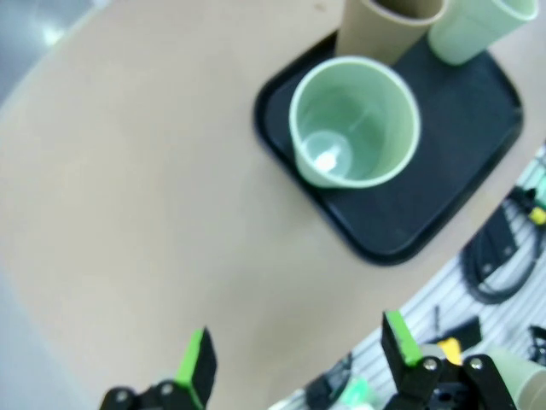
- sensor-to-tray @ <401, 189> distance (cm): 34.2
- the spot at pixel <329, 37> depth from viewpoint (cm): 33.1
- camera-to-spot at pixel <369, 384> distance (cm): 48.9
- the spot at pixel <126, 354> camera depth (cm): 36.0
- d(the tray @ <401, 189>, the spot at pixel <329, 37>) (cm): 20.1
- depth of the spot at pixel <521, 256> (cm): 48.7
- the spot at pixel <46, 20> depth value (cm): 37.8
